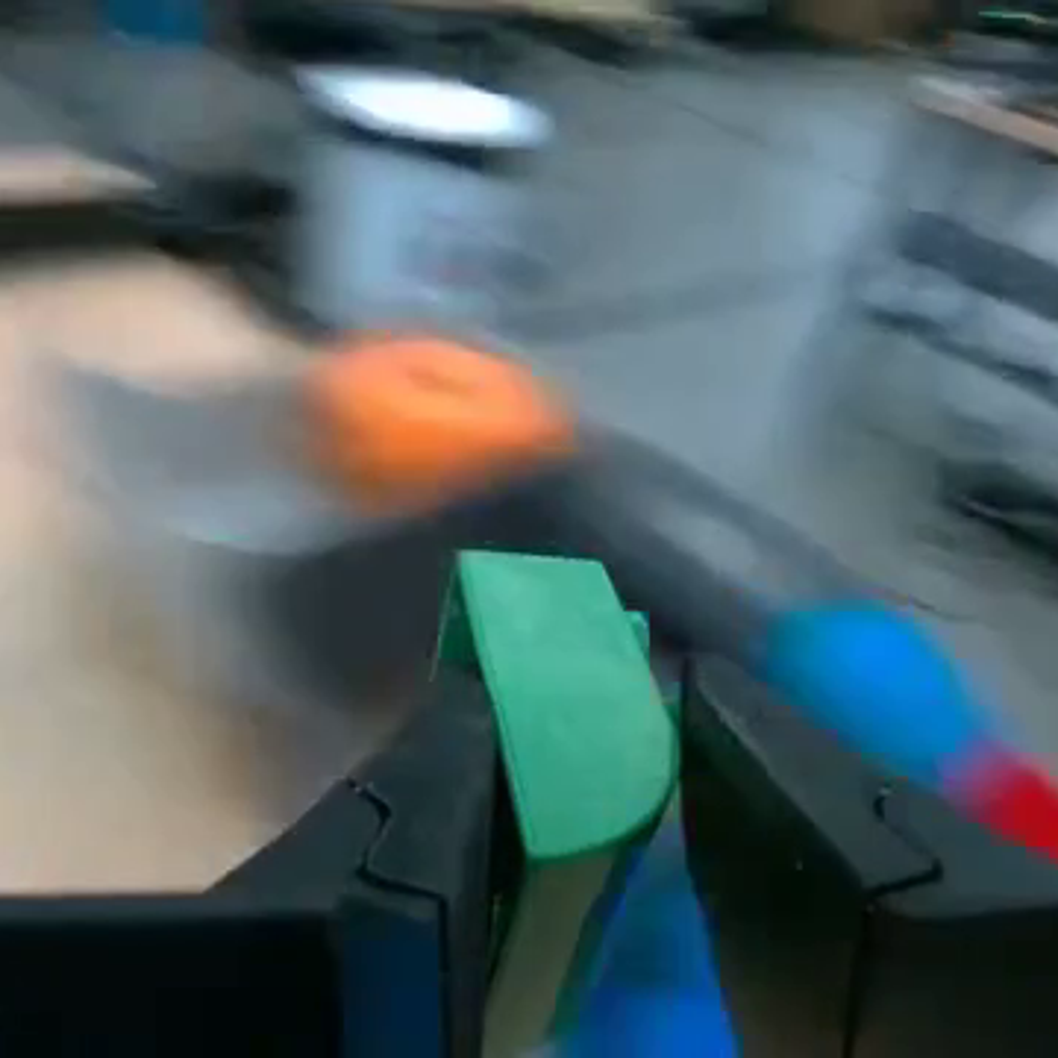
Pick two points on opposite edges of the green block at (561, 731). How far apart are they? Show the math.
True size ≈ 4.7 cm
Edge pixels: (541, 559), (590, 980)
Apparent size = √((590 - 541)² + (980 - 559)²) = 424 px
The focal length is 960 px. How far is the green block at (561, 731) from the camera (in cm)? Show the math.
Depth = focal length · true size / apparent size = 960 · 4.7 / 424 = 10.6 cm
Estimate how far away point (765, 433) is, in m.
2.38
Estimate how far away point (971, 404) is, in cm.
275.9
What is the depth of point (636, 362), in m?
2.56
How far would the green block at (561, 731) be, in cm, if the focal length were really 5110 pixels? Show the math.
Depth = focal length · true size / apparent size = 5110 · 4.7 / 424 = 56.6 cm
